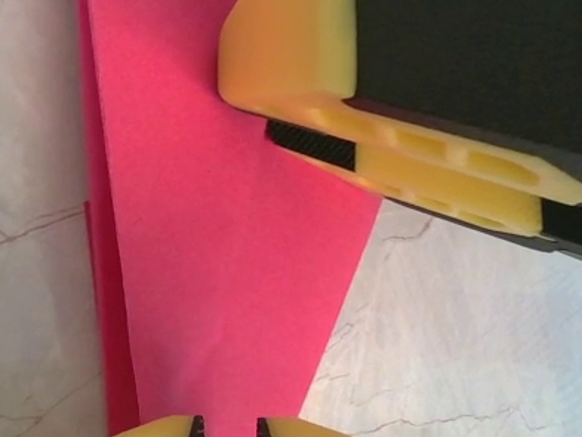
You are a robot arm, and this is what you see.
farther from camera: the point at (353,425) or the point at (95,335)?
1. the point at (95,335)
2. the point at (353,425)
2.
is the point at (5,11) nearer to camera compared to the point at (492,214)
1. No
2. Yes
2.
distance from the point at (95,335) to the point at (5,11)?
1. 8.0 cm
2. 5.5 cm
2.
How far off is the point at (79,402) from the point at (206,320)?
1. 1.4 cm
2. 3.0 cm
2.
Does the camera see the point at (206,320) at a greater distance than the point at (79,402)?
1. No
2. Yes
2.
